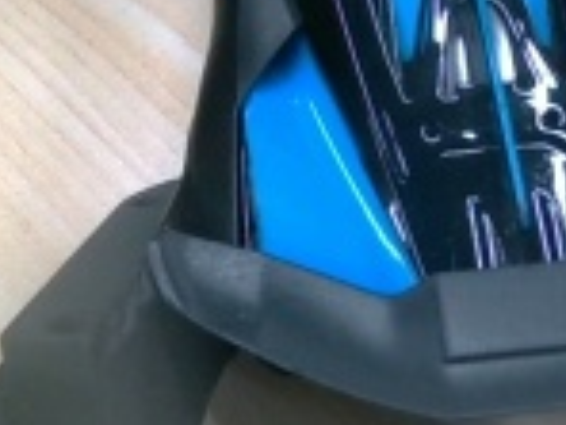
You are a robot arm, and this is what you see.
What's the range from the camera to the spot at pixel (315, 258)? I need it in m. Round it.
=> 0.07 m
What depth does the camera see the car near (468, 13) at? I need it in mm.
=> 77 mm
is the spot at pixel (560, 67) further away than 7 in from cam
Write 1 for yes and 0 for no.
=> 0
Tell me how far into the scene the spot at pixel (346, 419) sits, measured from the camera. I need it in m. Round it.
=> 0.10 m
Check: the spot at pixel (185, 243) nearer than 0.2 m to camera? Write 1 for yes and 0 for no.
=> 1
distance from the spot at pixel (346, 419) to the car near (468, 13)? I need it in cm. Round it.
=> 5 cm
